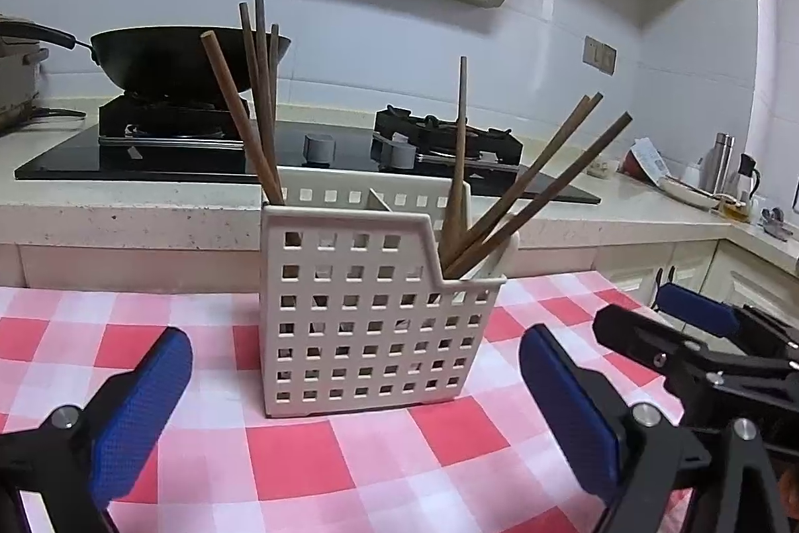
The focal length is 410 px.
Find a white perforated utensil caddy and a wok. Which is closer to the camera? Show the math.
White perforated utensil caddy: at (358, 326), depth ~ 22.6 cm
Wok: at (179, 61), depth ~ 43.8 cm
Comparison: 22.6 < 43.8
Answer: white perforated utensil caddy
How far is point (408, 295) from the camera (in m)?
0.229
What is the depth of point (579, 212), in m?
0.497
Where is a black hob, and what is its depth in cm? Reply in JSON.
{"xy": [159, 160], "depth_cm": 42.0}
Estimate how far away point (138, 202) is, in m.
0.308
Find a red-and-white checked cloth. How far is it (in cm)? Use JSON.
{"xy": [331, 471], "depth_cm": 20.8}
